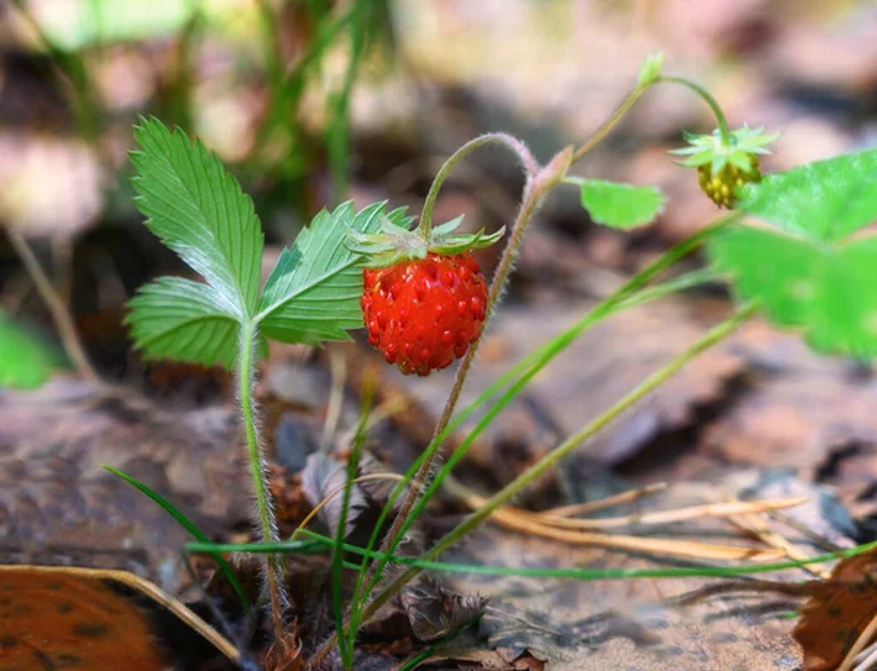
Q: gripper aperture needed for the red ripe strawberry located at (421, 291) (cm)? Leave out the unit.
A: 1.2
Q: Compute the depth of the green stem located at (562, 453) in camera coordinates. I need it in cm. Leave out the unit.
A: 13.4
